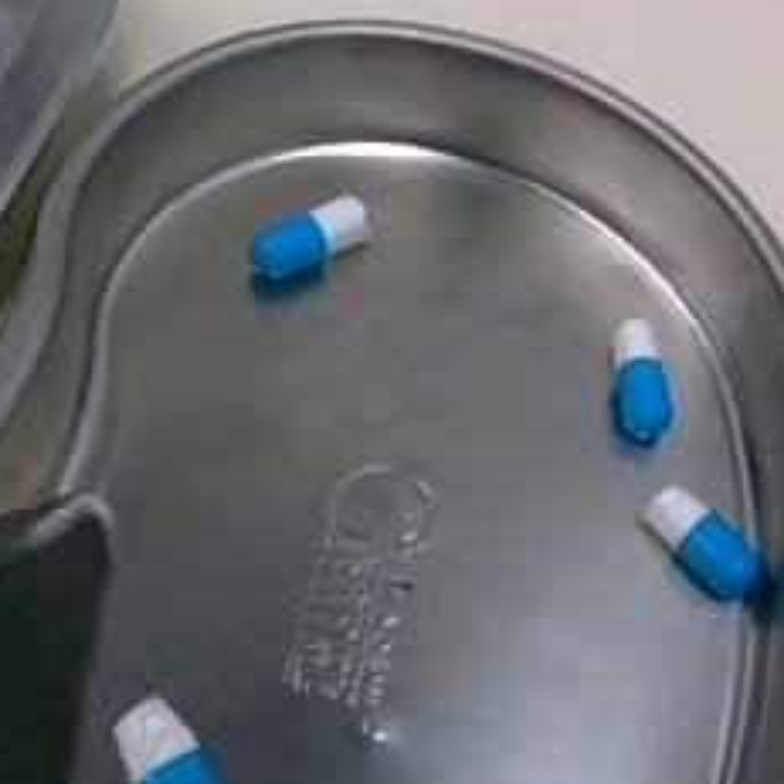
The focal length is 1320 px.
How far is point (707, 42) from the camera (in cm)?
26.2
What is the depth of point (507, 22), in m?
0.258
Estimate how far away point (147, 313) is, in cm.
19.5
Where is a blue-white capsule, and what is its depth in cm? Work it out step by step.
Position in the image: (700, 537)
Edges: (658, 495), (752, 589)
Apparent size = √((752 − 658)² + (589 − 495)²) = 133 px
Real size ≈ 1.9 cm
Depth = focal length × real size / apparent size = 1320 × 1.9 / 133 = 18.9 cm
